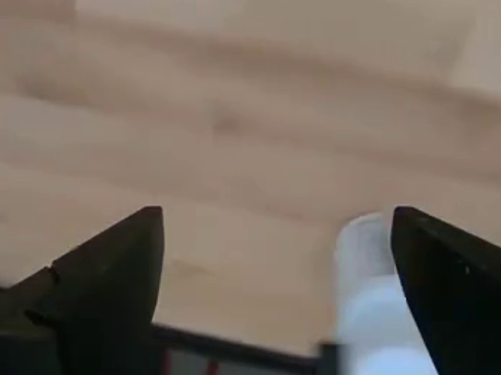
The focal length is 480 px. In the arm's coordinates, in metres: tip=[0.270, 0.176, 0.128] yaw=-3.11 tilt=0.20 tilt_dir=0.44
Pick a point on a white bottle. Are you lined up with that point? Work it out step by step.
White bottle: pixel (386, 366)
Going straight down, the gripper lands at: (314, 61)
Offset right in the image ≈ 0.038 m
Offset up in the image ≈ -0.092 m
Image right, in the arm's axes = (cos(yaw), sin(yaw)) = (cos(-3.11), sin(-3.11)) = (-1.000, -0.032)
Image up, in the arm's axes = (-sin(yaw), cos(yaw)) = (0.032, -1.000)
Move = offset right × image right + offset up × image up = 0.038 × (-1.000, -0.032) + (-0.092) × (0.032, -1.000) = (-0.041, 0.091) m
New position = tip + move = (0.270, 0.176) + (-0.041, 0.091) = (0.229, 0.267) m
Length of the move = √((-0.041)² + 0.091²) = 0.100 m
Lined up (within 0.02 m)? 0.100 ≥ 0.02, so no
